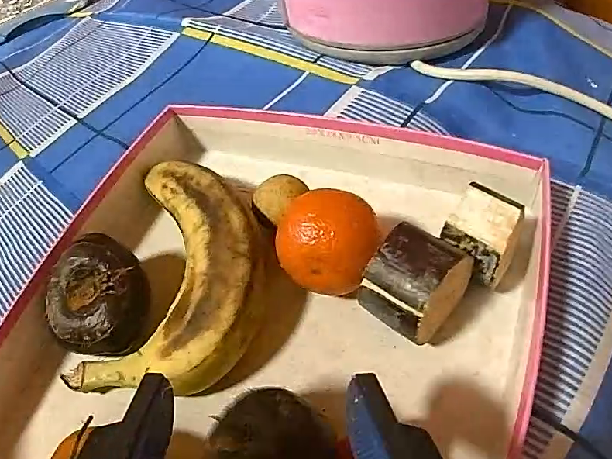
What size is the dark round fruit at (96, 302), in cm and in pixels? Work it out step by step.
Actual size ≈ 4.8 cm
Opposite edges: (88, 354), (107, 235)
Apparent size = √((107 − 88)² + (354 − 235)²) = 121 px
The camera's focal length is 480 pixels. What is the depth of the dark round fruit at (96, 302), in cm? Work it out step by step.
Distance = focal length × actual size ÷ apparent size = 480 × 4.8 ÷ 121 = 19.0 cm
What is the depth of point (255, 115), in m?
0.218
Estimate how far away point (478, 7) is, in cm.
24.2
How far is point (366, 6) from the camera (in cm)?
23.7
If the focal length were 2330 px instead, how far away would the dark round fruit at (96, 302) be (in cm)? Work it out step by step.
Distance = focal length × actual size ÷ apparent size = 2330 × 4.8 ÷ 121 = 92.4 cm
